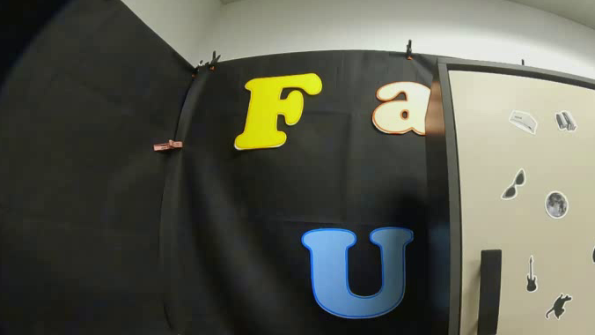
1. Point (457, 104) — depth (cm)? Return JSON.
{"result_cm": 39.6}
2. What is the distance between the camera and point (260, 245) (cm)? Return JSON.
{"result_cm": 83.9}
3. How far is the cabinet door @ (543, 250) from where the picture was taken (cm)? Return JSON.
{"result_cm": 27.2}
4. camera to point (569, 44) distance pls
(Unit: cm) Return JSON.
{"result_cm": 77.1}
